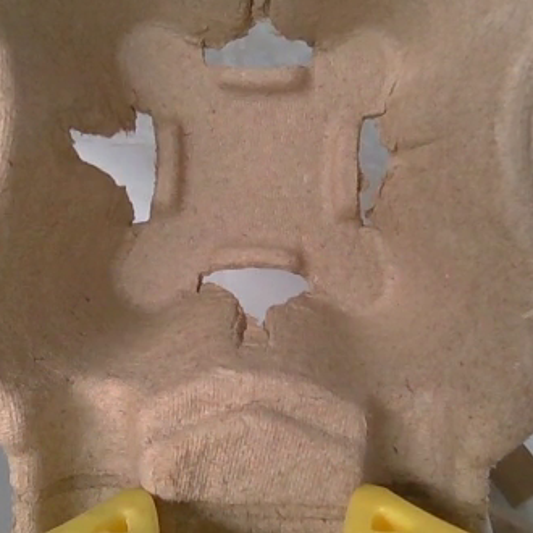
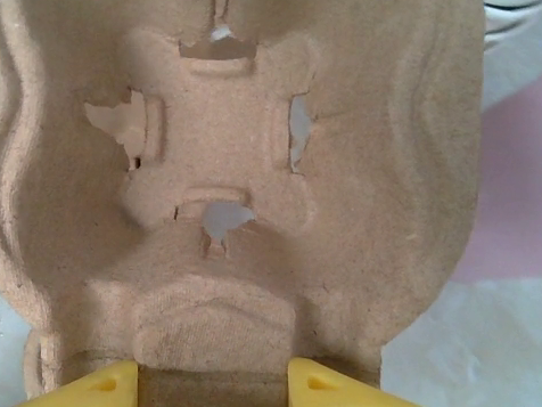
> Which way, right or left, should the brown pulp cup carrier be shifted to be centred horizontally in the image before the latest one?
left
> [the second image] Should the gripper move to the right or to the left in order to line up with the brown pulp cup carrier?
left
